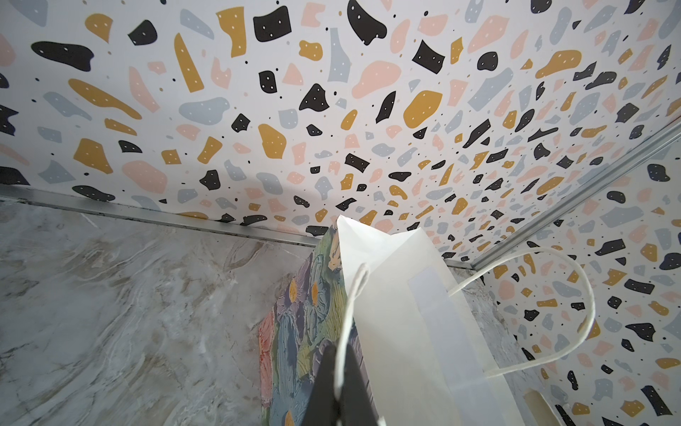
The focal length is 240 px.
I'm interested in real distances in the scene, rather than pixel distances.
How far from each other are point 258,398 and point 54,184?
424mm

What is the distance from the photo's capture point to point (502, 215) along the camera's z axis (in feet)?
2.313

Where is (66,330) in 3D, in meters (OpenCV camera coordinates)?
(-0.316, 0.115, 0.278)

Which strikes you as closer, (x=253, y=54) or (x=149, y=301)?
(x=253, y=54)

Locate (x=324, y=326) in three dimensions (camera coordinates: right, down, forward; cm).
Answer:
(-1.1, 8.0, 19.9)

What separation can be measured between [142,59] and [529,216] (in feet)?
3.137

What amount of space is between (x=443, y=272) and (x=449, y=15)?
0.312 m

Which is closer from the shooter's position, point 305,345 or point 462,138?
point 305,345

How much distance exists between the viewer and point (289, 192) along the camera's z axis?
47.4cm

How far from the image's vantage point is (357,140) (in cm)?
41.9

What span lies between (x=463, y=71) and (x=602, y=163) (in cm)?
55.4

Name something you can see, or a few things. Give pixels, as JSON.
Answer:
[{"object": "cord handle", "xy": [355, 291]}]

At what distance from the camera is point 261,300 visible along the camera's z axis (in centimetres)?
41.3

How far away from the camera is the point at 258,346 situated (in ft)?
1.203

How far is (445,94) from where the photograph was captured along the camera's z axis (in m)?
0.392

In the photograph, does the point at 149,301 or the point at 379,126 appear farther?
the point at 379,126

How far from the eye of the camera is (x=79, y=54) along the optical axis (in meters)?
0.259

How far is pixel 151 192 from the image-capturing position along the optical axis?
404 mm
